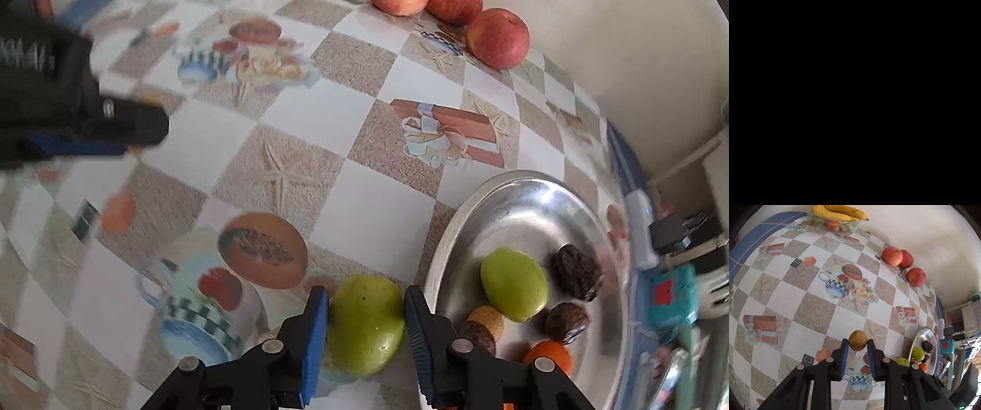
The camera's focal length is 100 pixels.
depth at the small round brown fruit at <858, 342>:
4.4 inches
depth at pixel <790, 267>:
6.0 inches
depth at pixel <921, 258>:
12.9 inches
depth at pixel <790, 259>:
6.0 inches
